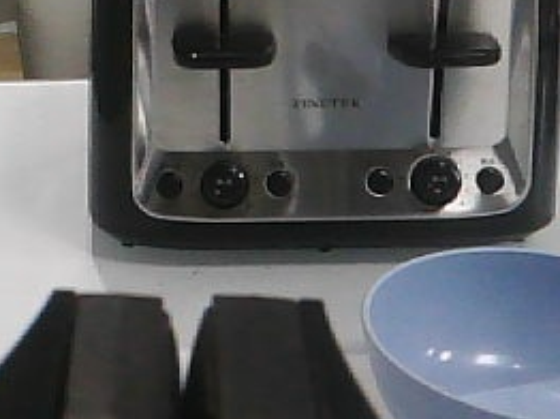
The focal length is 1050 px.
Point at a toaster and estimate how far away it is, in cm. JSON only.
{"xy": [325, 71], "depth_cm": 56.3}
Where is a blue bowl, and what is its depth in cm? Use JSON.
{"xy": [535, 366], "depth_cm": 46.0}
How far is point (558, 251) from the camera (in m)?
0.61
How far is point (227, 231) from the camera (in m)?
0.58
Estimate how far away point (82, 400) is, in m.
0.09
